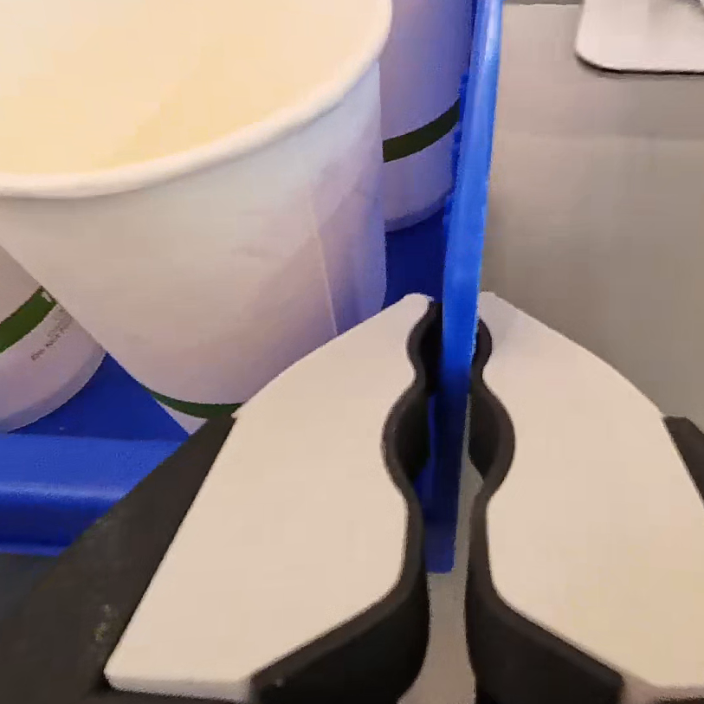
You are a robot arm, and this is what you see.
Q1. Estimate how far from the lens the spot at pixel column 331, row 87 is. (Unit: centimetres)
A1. 11

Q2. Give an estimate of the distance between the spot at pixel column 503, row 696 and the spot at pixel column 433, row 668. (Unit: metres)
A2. 0.13

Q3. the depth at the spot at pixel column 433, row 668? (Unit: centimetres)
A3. 19

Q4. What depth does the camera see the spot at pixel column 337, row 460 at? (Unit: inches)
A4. 3

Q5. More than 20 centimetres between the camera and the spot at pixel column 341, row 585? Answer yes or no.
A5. No

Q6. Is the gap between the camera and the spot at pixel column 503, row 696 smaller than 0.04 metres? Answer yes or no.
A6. No

